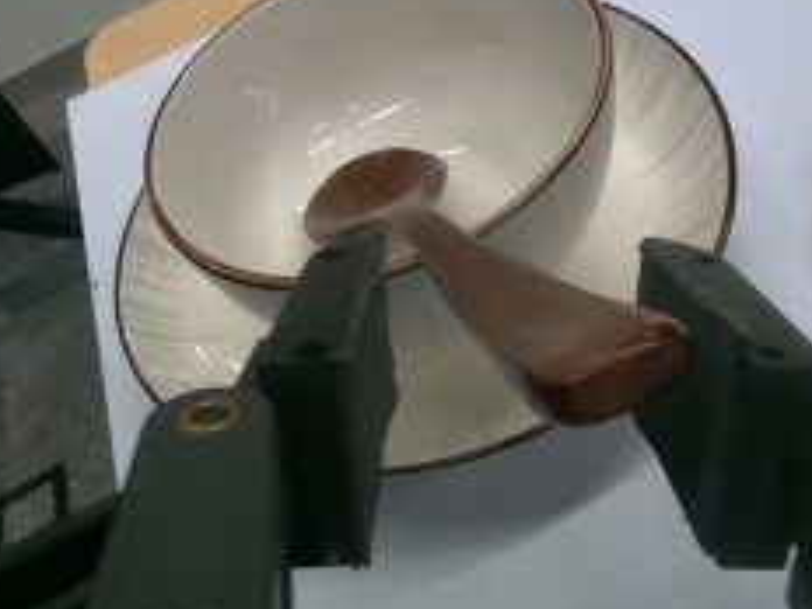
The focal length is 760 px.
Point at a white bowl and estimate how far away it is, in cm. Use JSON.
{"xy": [428, 47], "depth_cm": 21.4}
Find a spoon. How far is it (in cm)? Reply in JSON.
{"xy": [579, 379], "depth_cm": 8.1}
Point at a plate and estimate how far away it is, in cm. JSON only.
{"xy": [190, 330], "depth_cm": 21.9}
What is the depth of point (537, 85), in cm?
20.4
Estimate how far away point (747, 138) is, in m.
0.24
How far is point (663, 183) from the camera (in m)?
0.22
